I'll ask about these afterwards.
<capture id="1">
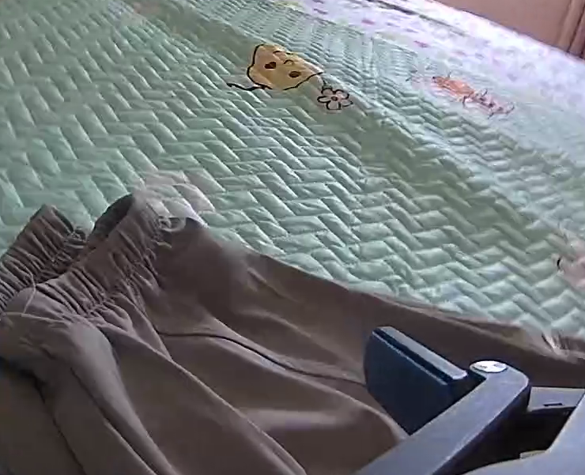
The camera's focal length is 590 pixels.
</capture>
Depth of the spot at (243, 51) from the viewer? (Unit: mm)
Approx. 560 millimeters.
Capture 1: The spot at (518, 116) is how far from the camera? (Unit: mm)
Approx. 733 millimeters.
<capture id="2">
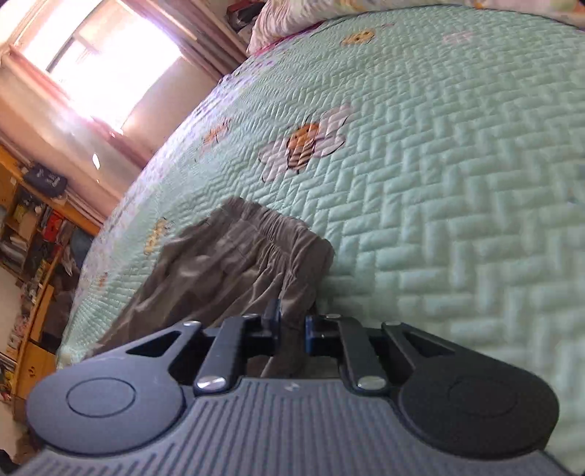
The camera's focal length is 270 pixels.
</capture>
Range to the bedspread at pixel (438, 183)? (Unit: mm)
Approx. 167 millimeters.
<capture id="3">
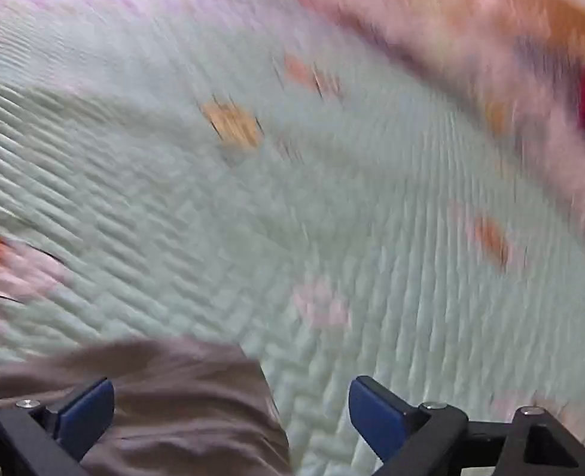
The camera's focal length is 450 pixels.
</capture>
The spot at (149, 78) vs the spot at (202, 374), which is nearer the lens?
The spot at (202, 374).
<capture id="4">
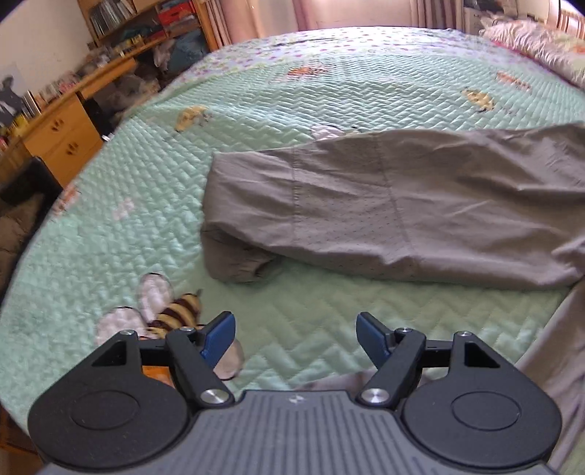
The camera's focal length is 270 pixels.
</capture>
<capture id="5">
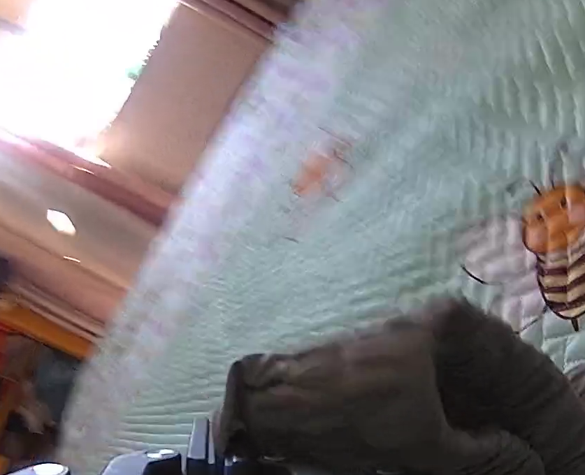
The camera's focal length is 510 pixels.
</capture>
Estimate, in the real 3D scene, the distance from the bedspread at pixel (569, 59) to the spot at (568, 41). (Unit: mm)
Approx. 21 millimeters.
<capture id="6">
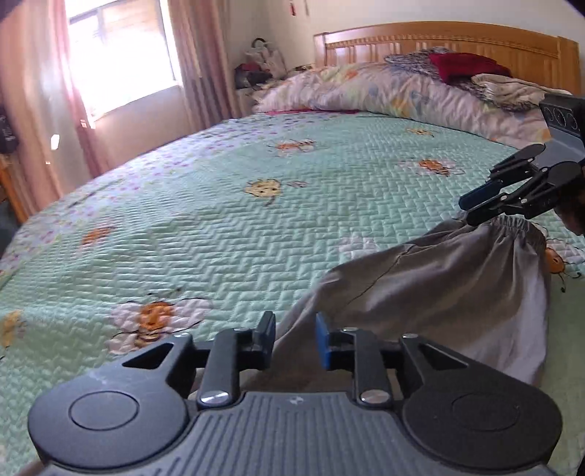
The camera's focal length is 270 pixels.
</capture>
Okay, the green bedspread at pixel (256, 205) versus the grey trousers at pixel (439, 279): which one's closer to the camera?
The grey trousers.
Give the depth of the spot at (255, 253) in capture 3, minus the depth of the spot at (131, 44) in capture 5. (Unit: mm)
-1922 millimeters.
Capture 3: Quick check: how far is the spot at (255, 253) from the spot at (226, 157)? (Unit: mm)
Approx. 136 millimeters.
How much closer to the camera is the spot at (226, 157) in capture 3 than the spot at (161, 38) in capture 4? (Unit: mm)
980 millimeters.
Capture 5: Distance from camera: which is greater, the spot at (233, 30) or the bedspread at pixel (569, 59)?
The spot at (233, 30).
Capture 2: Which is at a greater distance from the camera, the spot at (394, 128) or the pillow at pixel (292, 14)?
The pillow at pixel (292, 14).
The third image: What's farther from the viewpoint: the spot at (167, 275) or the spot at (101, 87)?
The spot at (101, 87).
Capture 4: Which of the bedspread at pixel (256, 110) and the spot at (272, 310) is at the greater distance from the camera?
The bedspread at pixel (256, 110).
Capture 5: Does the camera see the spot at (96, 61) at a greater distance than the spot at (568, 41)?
Yes.
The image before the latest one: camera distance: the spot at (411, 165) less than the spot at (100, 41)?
Yes.
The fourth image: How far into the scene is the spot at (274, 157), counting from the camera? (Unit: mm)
Approx. 297 millimeters.
